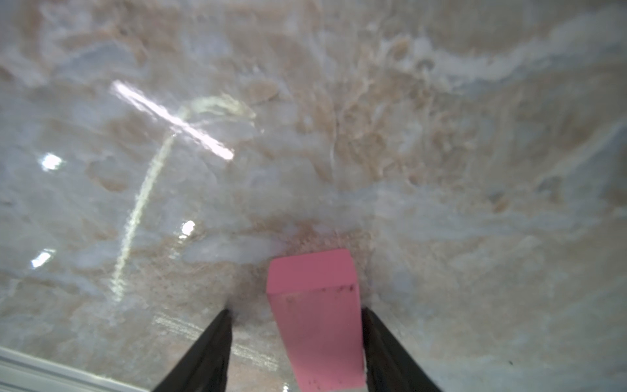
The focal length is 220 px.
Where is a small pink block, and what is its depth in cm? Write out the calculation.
Position in the image: (312, 290)
Opposite edges: (278, 327), (360, 316)
Apparent size = √((360 − 278)² + (327 − 316)²) = 83 px
True size ≈ 2.7 cm
Distance = focal length × true size ÷ apparent size = 220 × 2.7 ÷ 83 = 7.2 cm
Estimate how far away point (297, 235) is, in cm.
7.6
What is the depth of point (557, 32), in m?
0.05
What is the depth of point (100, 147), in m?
0.06
